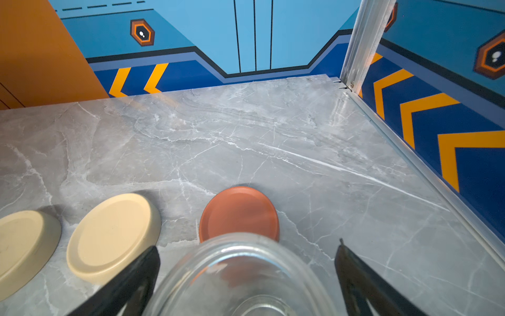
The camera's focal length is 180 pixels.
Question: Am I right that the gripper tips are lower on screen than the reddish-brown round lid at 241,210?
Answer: yes

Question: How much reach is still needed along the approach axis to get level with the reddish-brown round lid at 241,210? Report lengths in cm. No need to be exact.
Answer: 9 cm

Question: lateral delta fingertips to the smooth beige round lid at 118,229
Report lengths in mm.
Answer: 136 mm to the left

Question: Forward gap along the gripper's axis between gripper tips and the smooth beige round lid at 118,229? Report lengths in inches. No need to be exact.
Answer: 3 in

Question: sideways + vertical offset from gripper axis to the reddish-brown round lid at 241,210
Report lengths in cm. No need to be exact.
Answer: 1 cm to the left and 5 cm down

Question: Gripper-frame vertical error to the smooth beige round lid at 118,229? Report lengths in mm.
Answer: 61 mm down

